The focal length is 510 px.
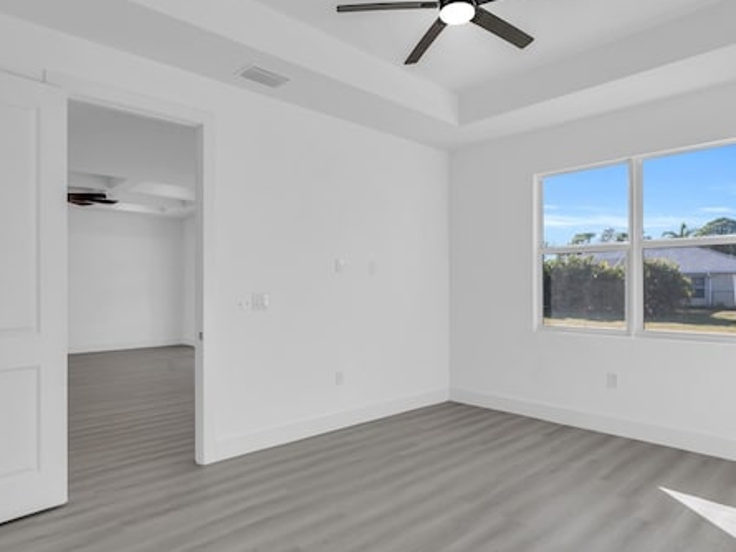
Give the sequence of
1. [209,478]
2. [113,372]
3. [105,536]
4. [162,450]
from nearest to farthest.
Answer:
[105,536] < [209,478] < [162,450] < [113,372]

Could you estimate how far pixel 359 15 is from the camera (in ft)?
11.0

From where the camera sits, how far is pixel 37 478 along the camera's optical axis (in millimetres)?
2914

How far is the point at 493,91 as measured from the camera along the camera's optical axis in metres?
4.35

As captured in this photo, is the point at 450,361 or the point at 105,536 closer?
the point at 105,536

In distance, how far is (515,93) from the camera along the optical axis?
13.7ft

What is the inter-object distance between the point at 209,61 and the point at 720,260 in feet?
12.9

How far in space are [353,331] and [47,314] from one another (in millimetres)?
2389

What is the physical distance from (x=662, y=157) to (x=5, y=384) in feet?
15.4

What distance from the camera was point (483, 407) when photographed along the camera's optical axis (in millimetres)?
5114

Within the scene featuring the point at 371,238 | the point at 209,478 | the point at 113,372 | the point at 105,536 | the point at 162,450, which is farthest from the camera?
the point at 113,372

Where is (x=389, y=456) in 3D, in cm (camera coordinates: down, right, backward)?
(132, 17, -371)

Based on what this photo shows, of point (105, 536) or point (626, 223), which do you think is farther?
point (626, 223)

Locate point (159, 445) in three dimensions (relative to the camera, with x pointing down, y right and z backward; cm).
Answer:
(133, -161, -411)

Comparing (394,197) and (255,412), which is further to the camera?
(394,197)

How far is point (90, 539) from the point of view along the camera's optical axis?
103 inches

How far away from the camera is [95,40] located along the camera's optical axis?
322 centimetres

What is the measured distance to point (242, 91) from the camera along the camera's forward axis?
12.9 ft

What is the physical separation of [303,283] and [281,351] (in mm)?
584

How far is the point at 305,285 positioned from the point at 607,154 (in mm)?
2791

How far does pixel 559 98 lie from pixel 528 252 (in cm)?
148

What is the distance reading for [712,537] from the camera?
7.88ft

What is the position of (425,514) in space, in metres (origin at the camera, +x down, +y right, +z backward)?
(1.31, 0.32, -2.77)
